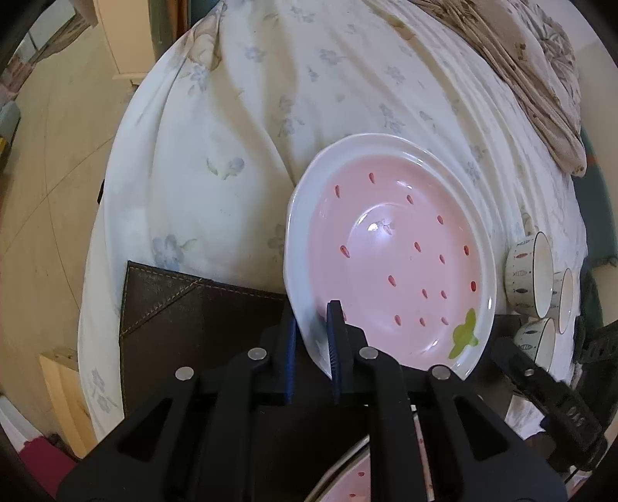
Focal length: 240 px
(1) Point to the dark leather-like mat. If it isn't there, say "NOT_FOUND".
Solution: <185, 309>
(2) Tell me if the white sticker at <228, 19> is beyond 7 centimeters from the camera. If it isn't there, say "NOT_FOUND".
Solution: NOT_FOUND
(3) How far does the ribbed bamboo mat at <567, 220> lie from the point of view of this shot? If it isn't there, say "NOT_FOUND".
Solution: NOT_FOUND
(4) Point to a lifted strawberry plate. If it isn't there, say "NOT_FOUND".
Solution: <390, 251>
